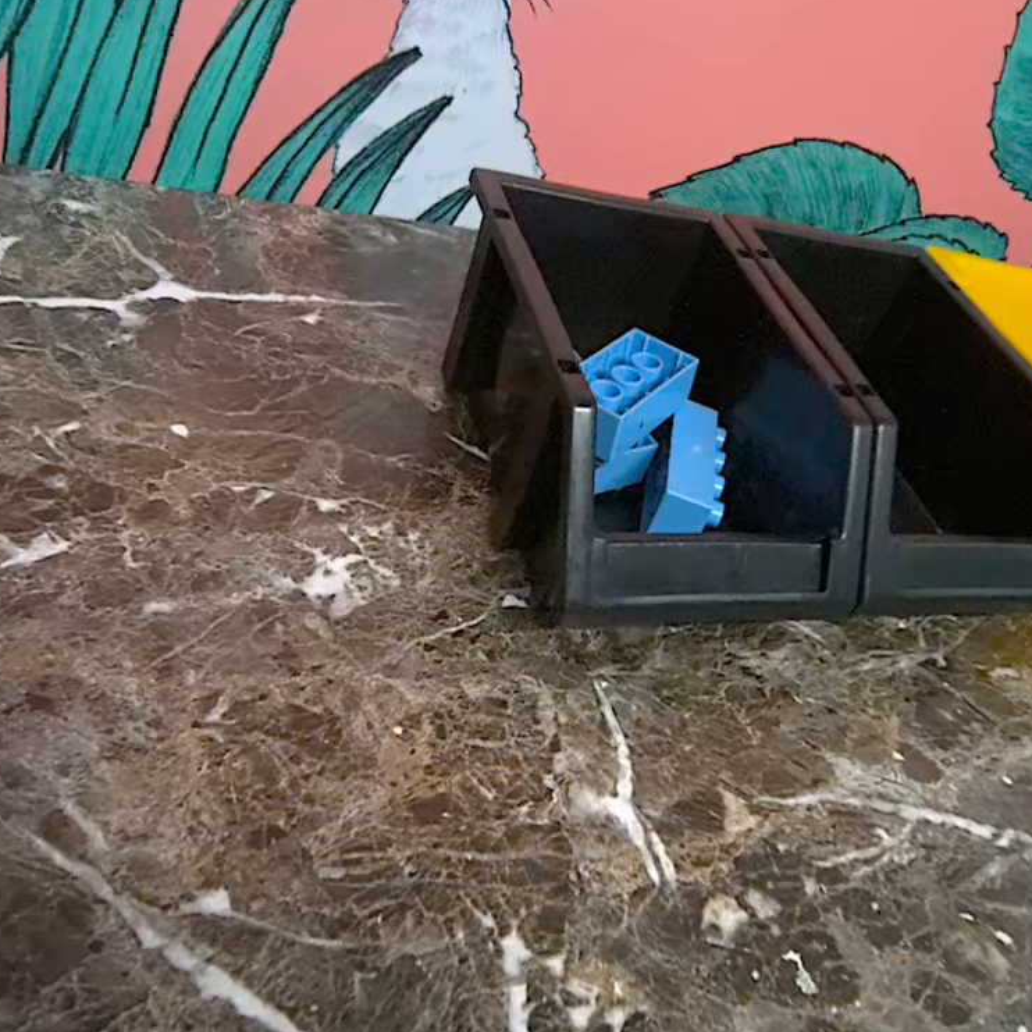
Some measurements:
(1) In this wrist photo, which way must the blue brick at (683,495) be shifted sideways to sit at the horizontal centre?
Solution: Left.
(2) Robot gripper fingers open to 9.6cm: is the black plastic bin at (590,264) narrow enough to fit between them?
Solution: No.
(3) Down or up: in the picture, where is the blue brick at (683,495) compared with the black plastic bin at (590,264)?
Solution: Down.
